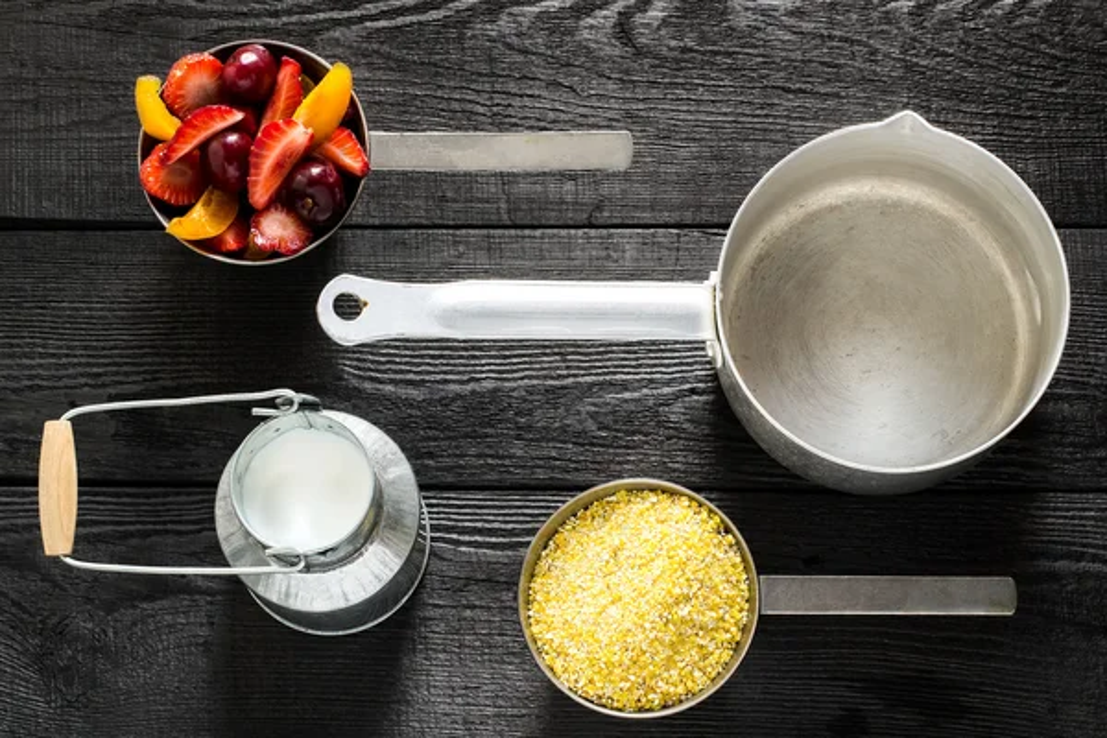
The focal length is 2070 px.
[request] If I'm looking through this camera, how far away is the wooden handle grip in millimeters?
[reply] 851 millimetres
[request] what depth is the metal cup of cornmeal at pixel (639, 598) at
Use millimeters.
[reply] 864 millimetres
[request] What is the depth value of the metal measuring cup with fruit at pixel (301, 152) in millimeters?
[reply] 865 millimetres
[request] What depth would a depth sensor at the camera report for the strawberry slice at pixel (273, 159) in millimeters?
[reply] 855 millimetres
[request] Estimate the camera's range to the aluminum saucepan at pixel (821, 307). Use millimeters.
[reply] 915 millimetres
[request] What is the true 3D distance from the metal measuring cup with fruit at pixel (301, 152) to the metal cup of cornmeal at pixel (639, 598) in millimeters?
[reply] 234 millimetres
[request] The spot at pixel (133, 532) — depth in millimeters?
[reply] 925 millimetres
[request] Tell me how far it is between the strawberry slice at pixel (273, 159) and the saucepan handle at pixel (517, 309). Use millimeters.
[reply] 124 millimetres
